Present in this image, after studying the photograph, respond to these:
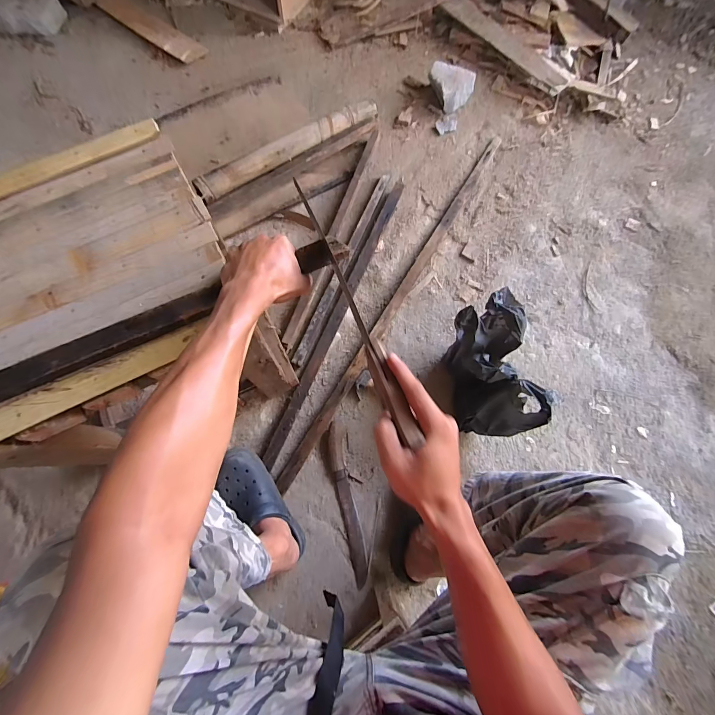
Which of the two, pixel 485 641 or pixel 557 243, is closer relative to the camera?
pixel 485 641

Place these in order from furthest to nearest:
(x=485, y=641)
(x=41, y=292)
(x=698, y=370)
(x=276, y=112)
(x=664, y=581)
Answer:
1. (x=276, y=112)
2. (x=698, y=370)
3. (x=41, y=292)
4. (x=664, y=581)
5. (x=485, y=641)

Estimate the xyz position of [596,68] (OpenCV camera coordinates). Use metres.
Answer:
(0.794, -0.959, 1.141)

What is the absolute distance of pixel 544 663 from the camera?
0.305 metres

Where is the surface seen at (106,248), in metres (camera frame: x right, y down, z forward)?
(-0.333, -0.145, 0.457)

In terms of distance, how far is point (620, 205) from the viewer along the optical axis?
3.412ft

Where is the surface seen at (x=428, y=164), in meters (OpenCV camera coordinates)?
(0.208, -0.566, 1.010)

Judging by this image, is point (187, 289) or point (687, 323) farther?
point (687, 323)

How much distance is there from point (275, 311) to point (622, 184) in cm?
111.8

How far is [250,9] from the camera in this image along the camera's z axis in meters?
1.172

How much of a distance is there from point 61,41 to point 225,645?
67.43 inches

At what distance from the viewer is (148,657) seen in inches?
7.50

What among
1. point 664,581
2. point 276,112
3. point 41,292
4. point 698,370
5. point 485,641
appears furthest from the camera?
point 276,112

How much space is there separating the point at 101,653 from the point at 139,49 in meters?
1.563

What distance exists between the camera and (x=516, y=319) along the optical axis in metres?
0.691

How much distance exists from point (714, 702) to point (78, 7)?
2530mm

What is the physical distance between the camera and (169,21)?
1135mm

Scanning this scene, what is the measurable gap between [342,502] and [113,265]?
62.9 cm

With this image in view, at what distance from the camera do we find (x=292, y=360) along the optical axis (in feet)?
2.675

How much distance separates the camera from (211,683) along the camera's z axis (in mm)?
339

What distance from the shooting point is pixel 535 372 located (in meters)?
0.897

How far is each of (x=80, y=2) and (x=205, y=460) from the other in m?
1.675

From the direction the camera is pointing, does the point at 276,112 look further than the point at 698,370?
Yes
